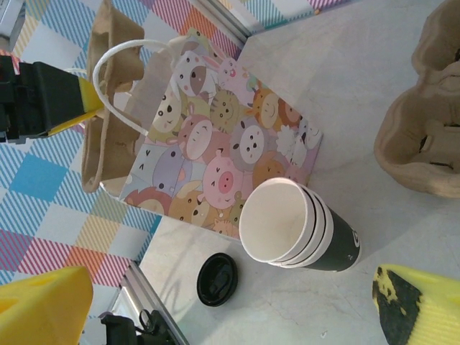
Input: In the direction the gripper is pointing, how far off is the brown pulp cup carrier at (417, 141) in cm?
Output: 22.1
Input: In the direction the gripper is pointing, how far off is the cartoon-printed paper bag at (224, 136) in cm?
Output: 26.1
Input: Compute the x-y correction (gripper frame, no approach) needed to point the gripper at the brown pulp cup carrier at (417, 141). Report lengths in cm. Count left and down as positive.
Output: (-20.5, 3.1)
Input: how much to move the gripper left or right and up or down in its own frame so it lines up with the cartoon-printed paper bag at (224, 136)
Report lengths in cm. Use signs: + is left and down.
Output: (0.5, 3.9)
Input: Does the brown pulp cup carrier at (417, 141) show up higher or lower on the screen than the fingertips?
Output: higher
